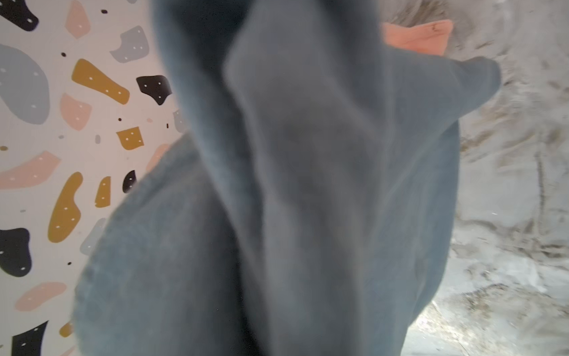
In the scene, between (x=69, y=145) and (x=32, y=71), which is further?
(x=69, y=145)

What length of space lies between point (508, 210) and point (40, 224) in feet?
1.440

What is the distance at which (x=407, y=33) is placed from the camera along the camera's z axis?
196 mm

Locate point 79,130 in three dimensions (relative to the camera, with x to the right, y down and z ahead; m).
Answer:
(-0.196, -0.043, 0.229)

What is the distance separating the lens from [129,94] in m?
0.261

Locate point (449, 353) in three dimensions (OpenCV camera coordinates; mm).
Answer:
(183, 181, 232)

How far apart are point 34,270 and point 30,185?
78mm

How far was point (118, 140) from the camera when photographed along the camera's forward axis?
10.29 inches

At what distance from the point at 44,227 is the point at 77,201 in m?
0.032

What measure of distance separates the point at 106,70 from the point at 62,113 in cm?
5.6

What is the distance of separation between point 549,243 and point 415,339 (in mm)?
159

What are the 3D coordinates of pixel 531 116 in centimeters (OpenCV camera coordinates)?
(22.1, -5.2, 19.3)

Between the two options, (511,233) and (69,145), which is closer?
(511,233)

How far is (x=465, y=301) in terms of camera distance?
0.223 m

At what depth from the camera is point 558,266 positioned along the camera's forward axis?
0.192 m

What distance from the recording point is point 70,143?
22.5 cm

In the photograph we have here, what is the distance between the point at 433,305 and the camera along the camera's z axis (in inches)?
9.21

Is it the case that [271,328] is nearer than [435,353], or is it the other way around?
[271,328]

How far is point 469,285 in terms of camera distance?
0.220m

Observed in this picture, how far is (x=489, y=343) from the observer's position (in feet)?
0.711
